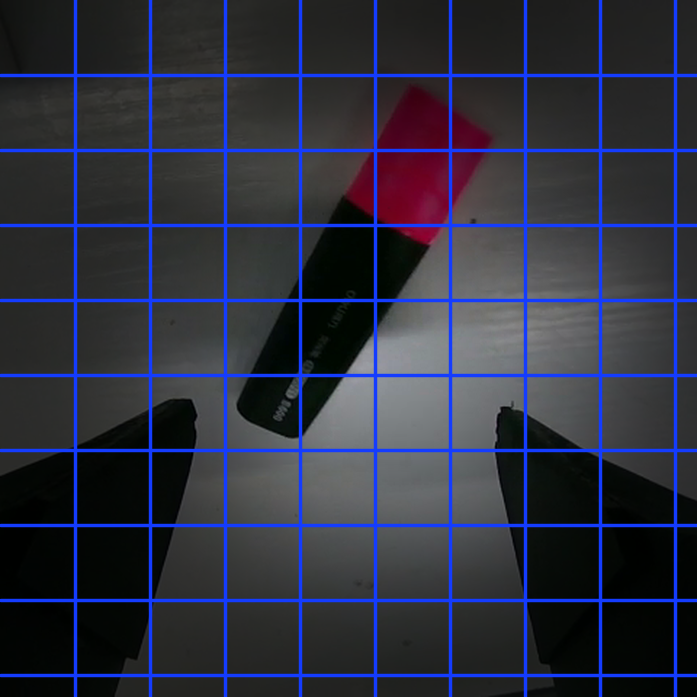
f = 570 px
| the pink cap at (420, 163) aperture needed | 0.025 m |
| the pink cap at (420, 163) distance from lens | 0.142 m |
